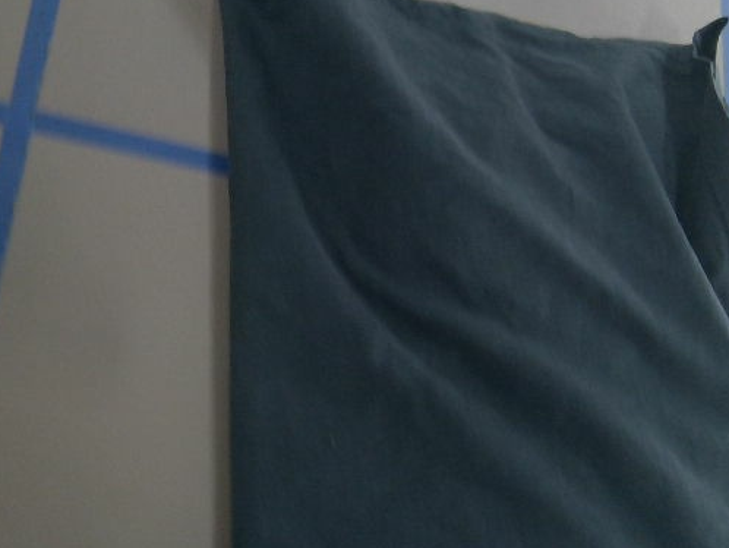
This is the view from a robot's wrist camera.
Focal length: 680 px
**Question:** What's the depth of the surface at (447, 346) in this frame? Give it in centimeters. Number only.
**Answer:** 30.8

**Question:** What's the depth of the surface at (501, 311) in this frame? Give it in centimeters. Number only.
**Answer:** 32.0

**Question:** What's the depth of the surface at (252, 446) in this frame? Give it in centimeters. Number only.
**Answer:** 27.6

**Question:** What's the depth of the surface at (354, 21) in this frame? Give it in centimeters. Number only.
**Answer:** 31.3

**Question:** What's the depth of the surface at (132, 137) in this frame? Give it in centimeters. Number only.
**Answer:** 27.9

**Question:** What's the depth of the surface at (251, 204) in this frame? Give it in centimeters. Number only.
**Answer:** 29.3

